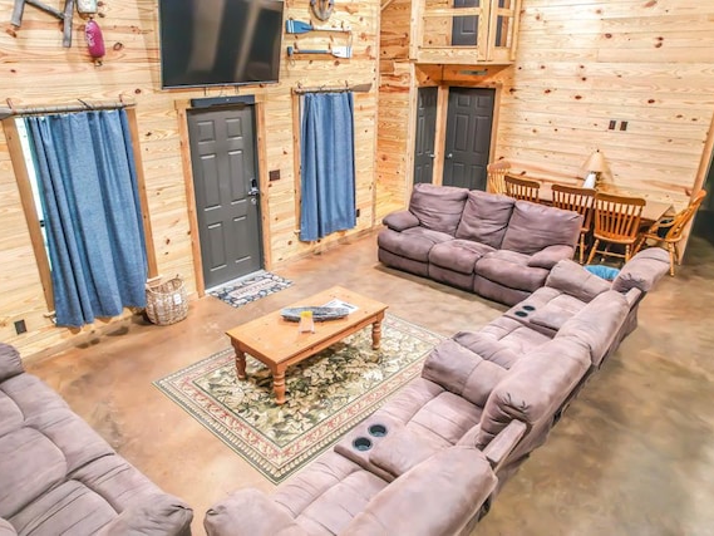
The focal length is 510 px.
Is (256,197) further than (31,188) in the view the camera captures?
Yes

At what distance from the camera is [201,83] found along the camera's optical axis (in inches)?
175

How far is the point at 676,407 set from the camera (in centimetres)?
359

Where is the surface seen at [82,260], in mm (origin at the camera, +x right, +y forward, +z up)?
(-2185, 4043, 60)

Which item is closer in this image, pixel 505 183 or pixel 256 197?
pixel 256 197

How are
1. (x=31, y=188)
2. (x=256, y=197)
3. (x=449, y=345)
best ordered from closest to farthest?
(x=449, y=345) → (x=31, y=188) → (x=256, y=197)

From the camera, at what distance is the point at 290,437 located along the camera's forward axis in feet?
10.7

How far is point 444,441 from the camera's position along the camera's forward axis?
2.63 meters

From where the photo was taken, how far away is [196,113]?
4661 mm

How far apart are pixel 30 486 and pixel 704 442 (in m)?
3.77

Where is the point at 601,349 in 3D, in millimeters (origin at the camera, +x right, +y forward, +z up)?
(1361, 2878, -454)

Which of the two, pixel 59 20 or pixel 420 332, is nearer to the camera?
pixel 59 20

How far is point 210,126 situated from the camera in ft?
15.8

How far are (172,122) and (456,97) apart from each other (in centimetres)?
459

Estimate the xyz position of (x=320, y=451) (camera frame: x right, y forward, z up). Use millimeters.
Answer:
(-225, 3157, -1129)

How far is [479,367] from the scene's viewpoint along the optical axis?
2965mm

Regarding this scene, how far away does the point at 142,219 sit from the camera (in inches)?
174

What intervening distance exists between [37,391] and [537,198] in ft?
17.7

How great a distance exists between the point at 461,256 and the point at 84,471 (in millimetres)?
3799

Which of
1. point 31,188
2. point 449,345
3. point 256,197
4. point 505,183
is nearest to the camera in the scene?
point 449,345

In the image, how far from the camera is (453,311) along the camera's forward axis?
16.1 feet

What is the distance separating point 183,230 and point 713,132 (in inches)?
221

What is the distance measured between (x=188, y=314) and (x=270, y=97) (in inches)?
91.0
